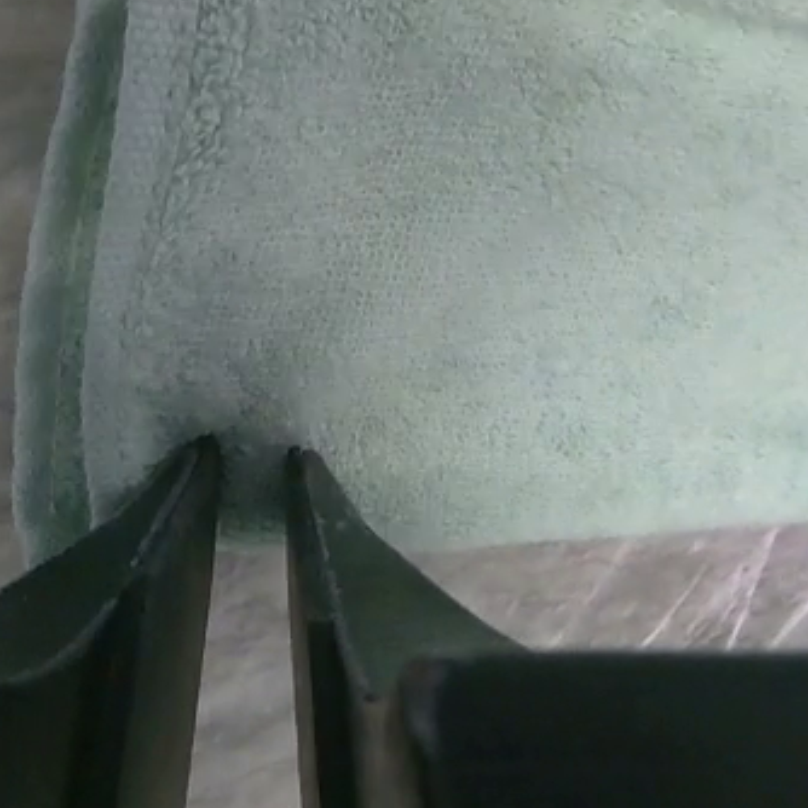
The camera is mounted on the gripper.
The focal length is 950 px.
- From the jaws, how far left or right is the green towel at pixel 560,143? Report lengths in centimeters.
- right: 4.8cm
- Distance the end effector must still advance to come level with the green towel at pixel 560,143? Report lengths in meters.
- approx. 0.038m
